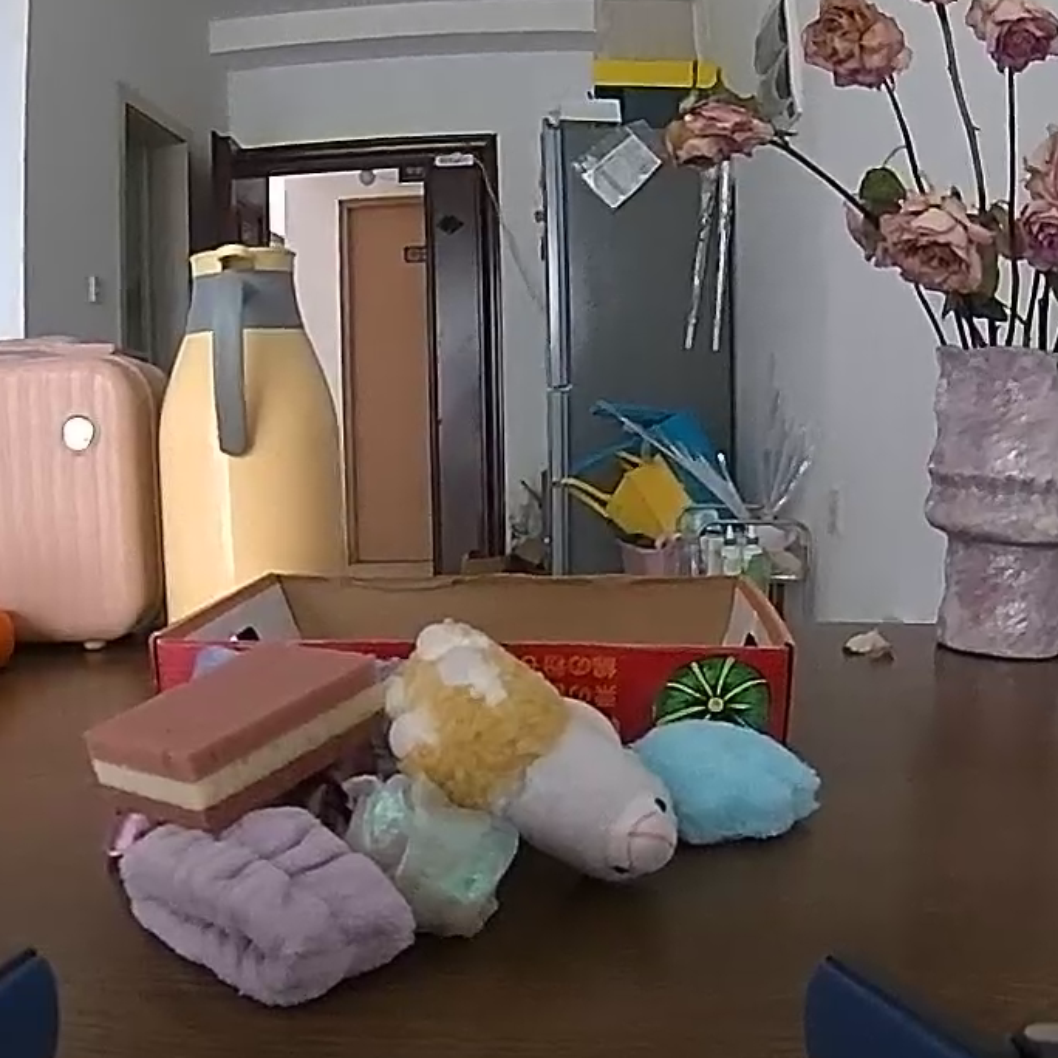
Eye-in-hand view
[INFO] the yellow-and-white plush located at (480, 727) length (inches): 5
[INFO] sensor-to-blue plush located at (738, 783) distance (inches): 19
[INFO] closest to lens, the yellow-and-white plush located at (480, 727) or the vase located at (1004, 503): yellow-and-white plush
